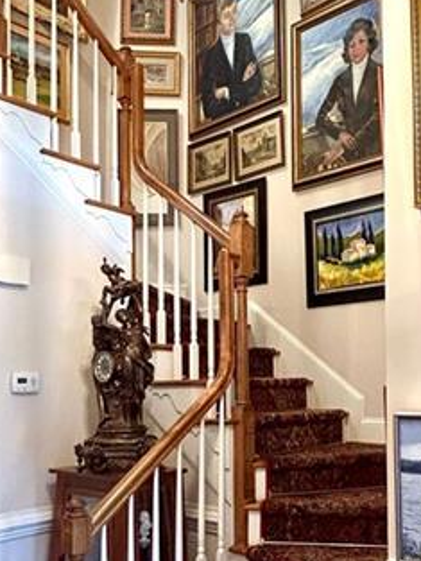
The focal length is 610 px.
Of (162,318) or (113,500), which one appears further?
(162,318)

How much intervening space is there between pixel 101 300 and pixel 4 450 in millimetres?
924

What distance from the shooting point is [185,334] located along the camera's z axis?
338cm

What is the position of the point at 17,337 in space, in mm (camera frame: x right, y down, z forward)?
(-923, 300, 2977)

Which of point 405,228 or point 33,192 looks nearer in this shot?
point 405,228

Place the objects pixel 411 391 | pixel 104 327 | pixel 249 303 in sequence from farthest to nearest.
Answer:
pixel 249 303 → pixel 104 327 → pixel 411 391

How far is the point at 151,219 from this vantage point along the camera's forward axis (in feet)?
14.7

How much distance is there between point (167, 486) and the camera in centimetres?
267

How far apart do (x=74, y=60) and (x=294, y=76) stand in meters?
1.42

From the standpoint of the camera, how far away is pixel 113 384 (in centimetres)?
280

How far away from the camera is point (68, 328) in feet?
10.4

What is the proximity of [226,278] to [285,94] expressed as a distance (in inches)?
73.9

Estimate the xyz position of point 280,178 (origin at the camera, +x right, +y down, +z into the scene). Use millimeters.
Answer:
(468, -620, 4177)

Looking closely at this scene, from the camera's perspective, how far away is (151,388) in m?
3.12

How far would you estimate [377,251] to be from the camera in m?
3.50

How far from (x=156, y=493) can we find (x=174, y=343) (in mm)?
1113

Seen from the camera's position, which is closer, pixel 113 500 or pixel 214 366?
pixel 113 500

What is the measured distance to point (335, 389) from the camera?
356 centimetres

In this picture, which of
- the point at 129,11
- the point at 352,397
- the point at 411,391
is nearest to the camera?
the point at 411,391

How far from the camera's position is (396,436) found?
70.6 inches

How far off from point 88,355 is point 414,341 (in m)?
1.90

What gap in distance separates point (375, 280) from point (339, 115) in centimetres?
104

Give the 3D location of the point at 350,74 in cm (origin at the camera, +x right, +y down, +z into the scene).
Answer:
(83, -116, 386)
